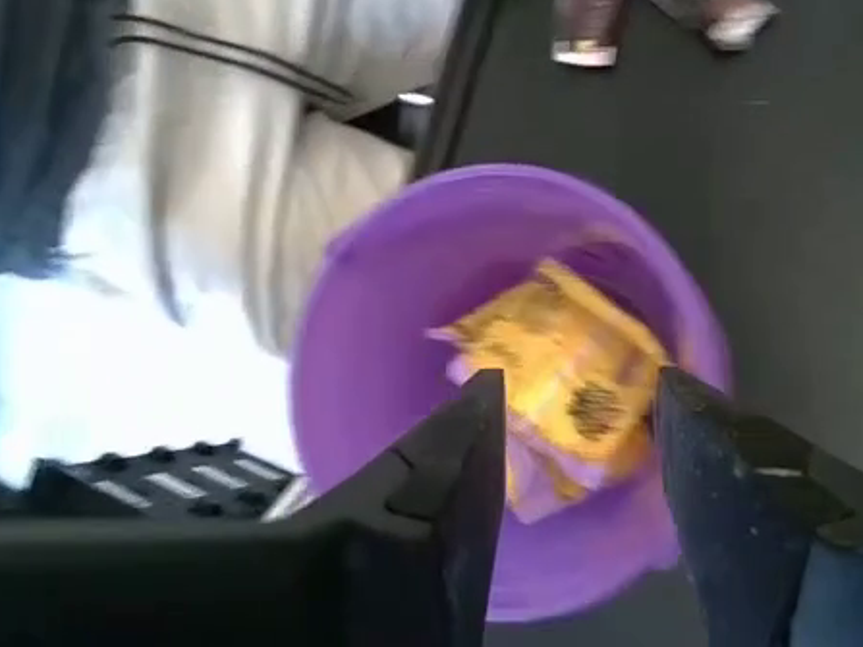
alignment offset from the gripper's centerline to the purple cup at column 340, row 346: 7.7 cm to the left; 4.3 cm down
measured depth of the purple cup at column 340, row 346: 23.3 cm
